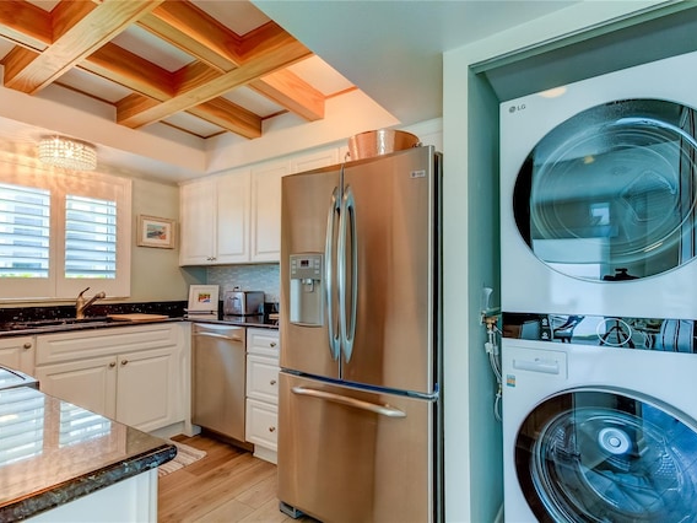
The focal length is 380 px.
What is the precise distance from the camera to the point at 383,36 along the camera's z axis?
1528 mm

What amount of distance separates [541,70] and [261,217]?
6.89ft

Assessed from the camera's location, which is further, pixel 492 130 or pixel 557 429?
pixel 492 130

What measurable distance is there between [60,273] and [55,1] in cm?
186

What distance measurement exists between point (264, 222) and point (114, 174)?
1.39 metres

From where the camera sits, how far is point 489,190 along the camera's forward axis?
5.86ft

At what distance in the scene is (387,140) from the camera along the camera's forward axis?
6.17 ft

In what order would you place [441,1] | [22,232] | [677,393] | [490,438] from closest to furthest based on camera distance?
[677,393] → [441,1] → [490,438] → [22,232]

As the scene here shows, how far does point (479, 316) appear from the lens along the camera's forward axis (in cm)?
163

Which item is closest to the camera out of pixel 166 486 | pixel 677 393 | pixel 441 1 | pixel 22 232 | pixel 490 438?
pixel 677 393

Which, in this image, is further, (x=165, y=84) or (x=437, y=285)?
(x=165, y=84)

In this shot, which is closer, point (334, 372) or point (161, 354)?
point (334, 372)

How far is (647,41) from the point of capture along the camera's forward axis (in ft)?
5.09

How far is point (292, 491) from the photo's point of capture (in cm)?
190

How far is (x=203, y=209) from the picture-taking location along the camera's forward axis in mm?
3498

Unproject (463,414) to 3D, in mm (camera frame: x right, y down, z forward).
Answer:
(454, 605, 1515)

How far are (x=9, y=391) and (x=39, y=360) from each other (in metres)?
1.52

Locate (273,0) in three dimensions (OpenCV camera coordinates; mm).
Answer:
(-261, -903, 1324)

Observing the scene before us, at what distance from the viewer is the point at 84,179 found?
9.90ft

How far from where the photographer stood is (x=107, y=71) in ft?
7.04

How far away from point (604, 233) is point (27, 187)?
3464mm

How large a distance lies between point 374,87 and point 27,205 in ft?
8.41

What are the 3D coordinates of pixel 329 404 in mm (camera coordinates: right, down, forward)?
(-88, 664, 1776)
